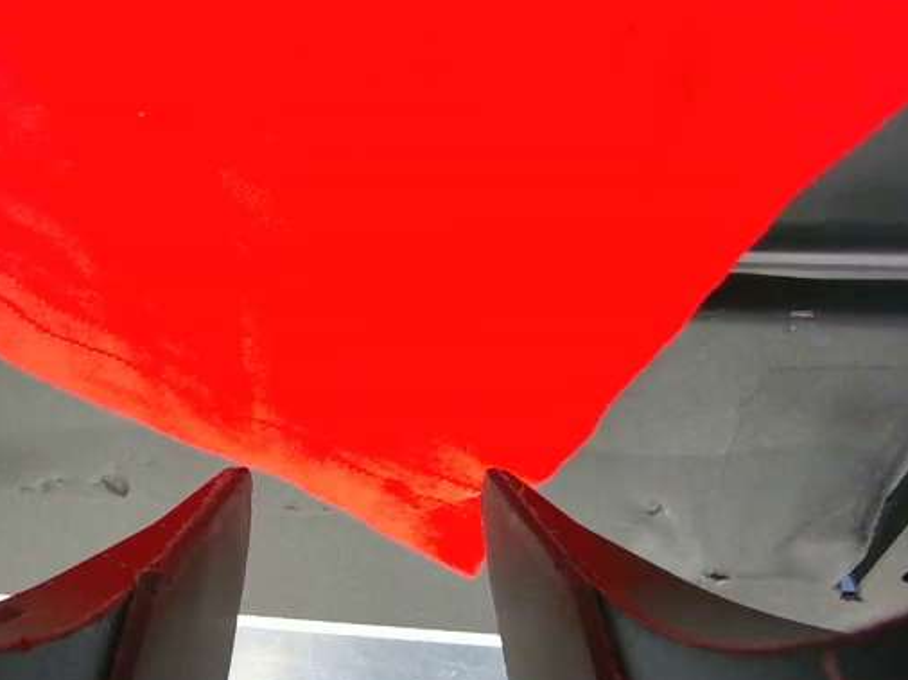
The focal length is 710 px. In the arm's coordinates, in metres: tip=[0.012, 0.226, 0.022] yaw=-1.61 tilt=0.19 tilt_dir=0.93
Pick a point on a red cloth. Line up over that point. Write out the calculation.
Red cloth: pixel (359, 226)
Spot straight below the gripper: (375, 439)
Gap right in the picture ≈ -0.003 m
Gap up in the picture ≈ 0.051 m
Picture right, in the arm's axes = (cos(yaw), sin(yaw)) = (cos(-1.61), sin(-1.61)) = (-0.039, -0.999)
Picture up, in the arm's axes = (-sin(yaw), cos(yaw)) = (0.999, -0.039)
Move = gap right × picture right + gap up × picture up = -0.003 × (-0.039, -0.999) + 0.051 × (0.999, -0.039) = (0.051, 0.001) m
Goal = tip + move = (0.012, 0.226) + (0.051, 0.001) = (0.063, 0.227) m
Distance to move = √(0.051² + 0.001²) = 0.051 m
Lined up before moving (within 0.02 m)? 0.051 ≥ 0.02, so no
